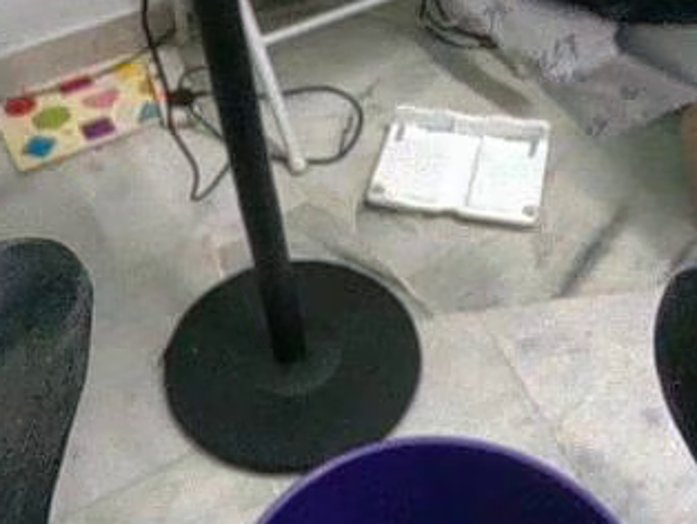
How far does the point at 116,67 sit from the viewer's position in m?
1.414

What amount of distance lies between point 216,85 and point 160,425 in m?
0.409

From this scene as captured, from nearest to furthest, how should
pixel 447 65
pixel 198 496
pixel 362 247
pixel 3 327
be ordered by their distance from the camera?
pixel 3 327 < pixel 198 496 < pixel 362 247 < pixel 447 65

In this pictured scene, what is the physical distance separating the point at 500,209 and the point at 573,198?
0.361 ft

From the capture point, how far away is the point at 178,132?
4.295ft

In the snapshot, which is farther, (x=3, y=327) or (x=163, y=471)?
(x=163, y=471)

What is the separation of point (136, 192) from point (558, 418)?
631 millimetres

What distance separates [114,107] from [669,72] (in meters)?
1.191

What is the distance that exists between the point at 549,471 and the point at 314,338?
465 millimetres

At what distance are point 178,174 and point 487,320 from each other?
48.0 cm

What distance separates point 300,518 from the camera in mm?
627

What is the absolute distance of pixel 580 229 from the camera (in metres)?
1.166

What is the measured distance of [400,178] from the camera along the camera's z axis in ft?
3.953

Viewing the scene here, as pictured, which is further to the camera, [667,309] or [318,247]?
[318,247]

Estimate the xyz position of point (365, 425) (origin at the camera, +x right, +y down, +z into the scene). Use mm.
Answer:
(17, 174, 970)

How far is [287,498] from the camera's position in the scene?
0.605 metres

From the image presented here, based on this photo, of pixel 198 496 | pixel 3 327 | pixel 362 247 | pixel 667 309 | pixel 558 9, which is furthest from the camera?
pixel 362 247

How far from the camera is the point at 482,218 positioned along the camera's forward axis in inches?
45.79

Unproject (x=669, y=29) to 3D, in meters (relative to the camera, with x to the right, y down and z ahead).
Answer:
(0.087, -0.063, 0.247)

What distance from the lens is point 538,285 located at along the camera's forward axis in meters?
1.109

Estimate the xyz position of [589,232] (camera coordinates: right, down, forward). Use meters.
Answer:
(0.307, -0.039, 1.163)

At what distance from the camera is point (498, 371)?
1027mm

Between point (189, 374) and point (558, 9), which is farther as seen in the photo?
point (189, 374)
